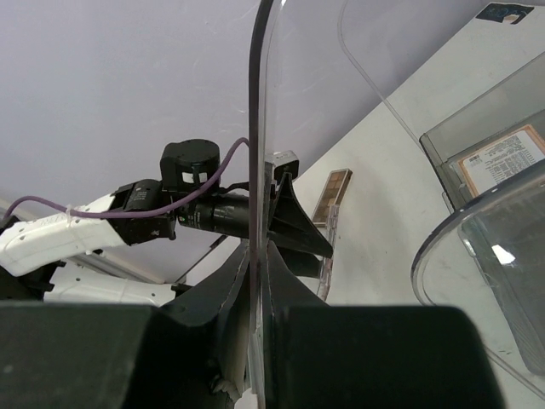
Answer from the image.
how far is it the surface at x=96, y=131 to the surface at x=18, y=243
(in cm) 32.1 centimetres.
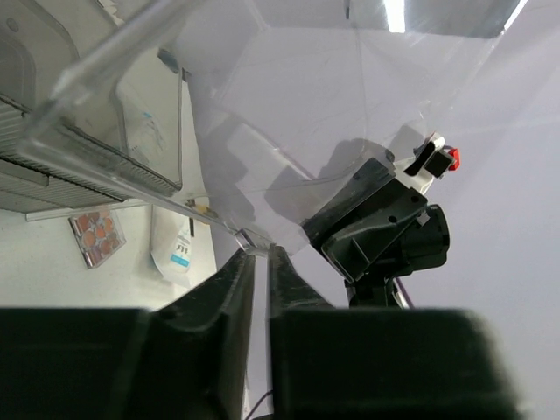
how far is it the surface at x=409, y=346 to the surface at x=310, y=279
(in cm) 85.8 centimetres.
